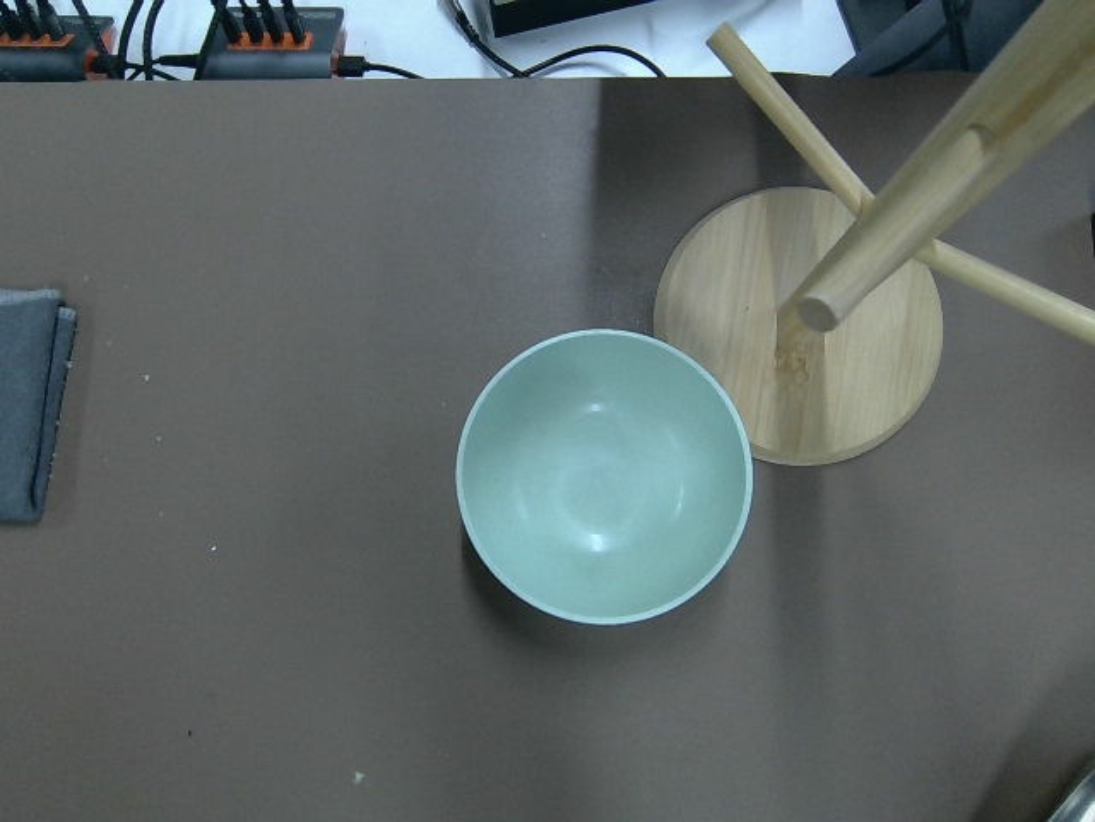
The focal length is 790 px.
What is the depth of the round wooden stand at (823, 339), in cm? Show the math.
Real size ≈ 14.6 cm
Opposite edges: (718, 211), (896, 429)
Size in pixels = √((896 − 718)² + (429 − 211)²) = 281 px
Distance from the camera = focal length × real size / size in pixels = 790 × 14.6 / 281 = 41.0 cm
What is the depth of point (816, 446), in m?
0.405
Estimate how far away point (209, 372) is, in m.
0.432
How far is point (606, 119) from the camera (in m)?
0.450
